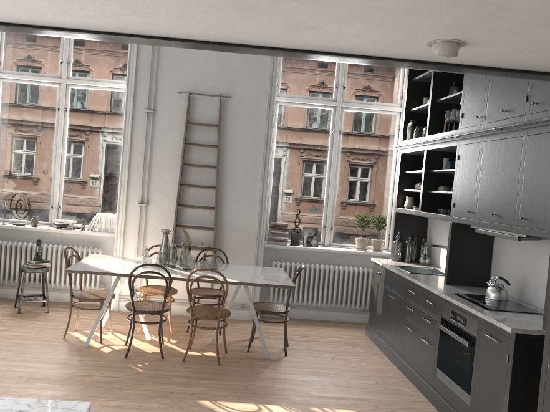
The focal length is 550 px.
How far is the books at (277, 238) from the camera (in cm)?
731.7
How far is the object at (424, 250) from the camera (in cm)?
650.4
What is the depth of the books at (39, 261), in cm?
667.1
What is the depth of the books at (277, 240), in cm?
731.7
